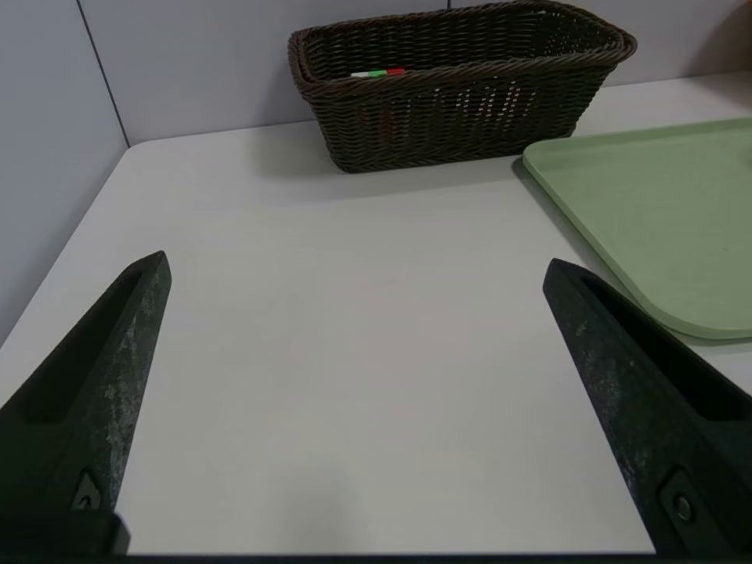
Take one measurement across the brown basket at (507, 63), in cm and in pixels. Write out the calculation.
True size ≈ 25.9 cm
Edge pixels: (308, 102), (616, 64)
Size in the image = sqrt((616 - 308)^2 + (102 - 64)^2) = 310 px
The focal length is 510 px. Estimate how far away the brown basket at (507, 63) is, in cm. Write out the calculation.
Depth = focal length * true size / size in the image = 510 * 25.9 / 310 = 42.6 cm
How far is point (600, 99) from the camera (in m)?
0.582
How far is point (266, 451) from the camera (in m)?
0.264
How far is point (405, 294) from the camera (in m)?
0.350
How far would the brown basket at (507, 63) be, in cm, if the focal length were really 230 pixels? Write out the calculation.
Depth = focal length * true size / size in the image = 230 * 25.9 / 310 = 19.2 cm
